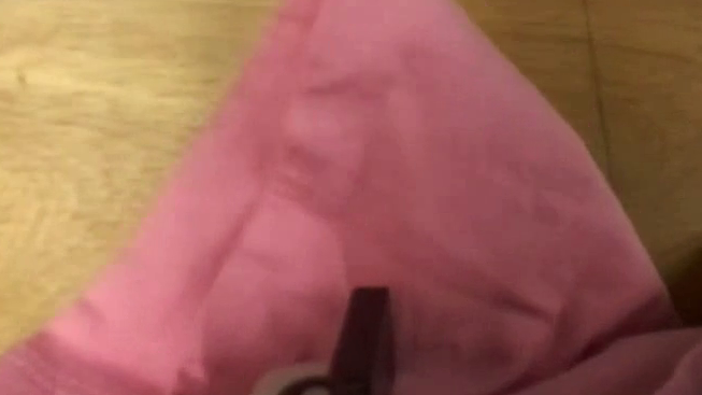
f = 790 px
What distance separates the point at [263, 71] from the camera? 7 inches
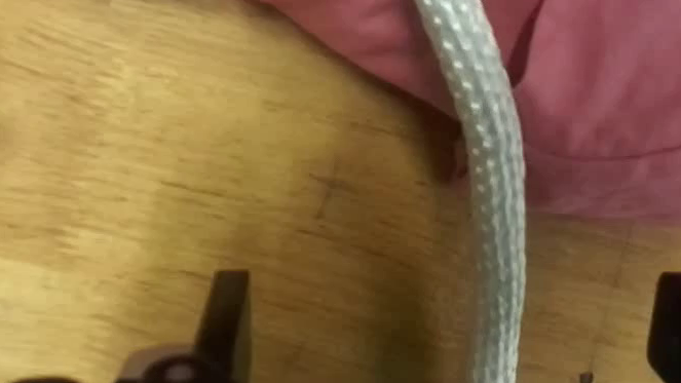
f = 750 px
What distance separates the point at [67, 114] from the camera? 8 inches
